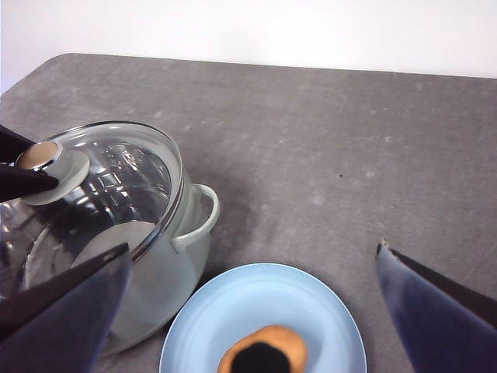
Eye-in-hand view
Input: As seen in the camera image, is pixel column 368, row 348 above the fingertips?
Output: no
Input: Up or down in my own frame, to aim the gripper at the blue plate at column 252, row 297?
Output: down
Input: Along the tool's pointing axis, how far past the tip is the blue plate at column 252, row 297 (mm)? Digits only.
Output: 213
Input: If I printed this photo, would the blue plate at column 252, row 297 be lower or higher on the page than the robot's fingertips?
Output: lower
